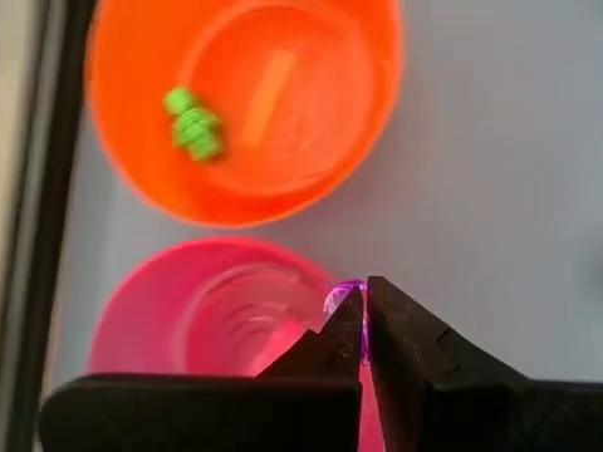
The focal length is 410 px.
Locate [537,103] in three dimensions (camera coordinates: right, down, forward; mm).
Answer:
(94, -49, 158)

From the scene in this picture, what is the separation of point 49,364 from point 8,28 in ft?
0.60

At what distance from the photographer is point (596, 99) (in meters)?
0.15

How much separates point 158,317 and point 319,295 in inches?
2.79

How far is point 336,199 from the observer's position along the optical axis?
0.589ft

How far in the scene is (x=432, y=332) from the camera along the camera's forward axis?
0.241ft

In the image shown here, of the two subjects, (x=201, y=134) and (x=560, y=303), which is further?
(x=201, y=134)

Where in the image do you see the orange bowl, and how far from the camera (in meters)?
[137,150], 0.166 meters

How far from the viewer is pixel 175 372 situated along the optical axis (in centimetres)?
19.0

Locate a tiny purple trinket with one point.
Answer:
[337, 296]

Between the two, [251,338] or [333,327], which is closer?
[333,327]

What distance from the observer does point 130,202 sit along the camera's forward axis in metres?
0.21

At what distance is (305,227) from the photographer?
7.20 inches

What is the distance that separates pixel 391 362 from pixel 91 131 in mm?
199

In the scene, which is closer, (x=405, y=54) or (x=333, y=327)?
(x=333, y=327)

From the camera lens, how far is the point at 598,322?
151mm

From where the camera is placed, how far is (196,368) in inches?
7.56

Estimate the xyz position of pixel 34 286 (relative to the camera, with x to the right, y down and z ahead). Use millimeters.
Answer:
(-136, 31, 210)

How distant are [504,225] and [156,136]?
15.1 centimetres
